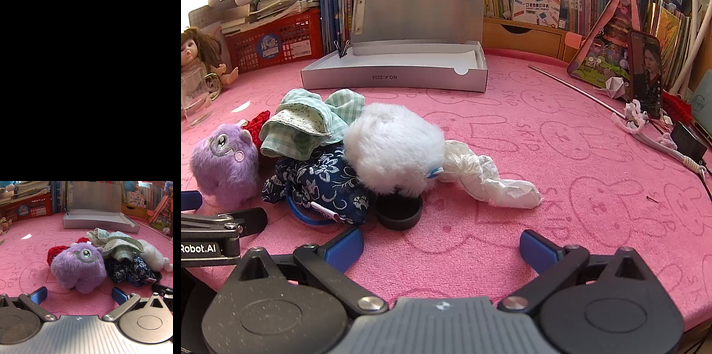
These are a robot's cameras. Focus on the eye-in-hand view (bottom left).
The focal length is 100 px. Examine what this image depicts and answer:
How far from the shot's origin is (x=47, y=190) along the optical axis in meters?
0.374

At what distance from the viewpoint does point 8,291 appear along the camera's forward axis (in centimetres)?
13.7

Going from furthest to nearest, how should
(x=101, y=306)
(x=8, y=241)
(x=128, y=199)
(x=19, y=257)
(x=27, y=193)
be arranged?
(x=128, y=199), (x=27, y=193), (x=8, y=241), (x=19, y=257), (x=101, y=306)

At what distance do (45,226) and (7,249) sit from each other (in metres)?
0.182

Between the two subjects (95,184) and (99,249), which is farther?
(95,184)

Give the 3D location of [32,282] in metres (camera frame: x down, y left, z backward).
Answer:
(0.028, 0.096, -0.158)

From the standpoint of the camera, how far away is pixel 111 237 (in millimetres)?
165

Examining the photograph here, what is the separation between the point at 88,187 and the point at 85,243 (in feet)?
1.679

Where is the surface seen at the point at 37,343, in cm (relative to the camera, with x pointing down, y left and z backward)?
(3.7, 2.3, -3.4)

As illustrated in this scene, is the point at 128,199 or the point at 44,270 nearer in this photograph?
the point at 44,270

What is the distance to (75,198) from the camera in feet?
1.511

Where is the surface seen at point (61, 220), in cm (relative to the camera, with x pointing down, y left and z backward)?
(-21.5, 11.4, -41.2)

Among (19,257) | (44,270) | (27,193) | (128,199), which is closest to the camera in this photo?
(44,270)

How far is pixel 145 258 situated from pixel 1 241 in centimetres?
44.2

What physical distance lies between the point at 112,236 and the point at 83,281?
91mm

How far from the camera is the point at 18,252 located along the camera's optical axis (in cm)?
22.3

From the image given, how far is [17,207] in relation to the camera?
16.58 inches

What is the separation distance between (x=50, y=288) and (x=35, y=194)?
1.551 feet

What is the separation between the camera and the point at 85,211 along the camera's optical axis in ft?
1.570

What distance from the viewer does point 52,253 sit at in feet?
0.518

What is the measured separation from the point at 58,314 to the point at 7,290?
0.110 metres

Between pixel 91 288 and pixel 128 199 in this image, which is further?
pixel 128 199

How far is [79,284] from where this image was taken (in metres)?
0.140
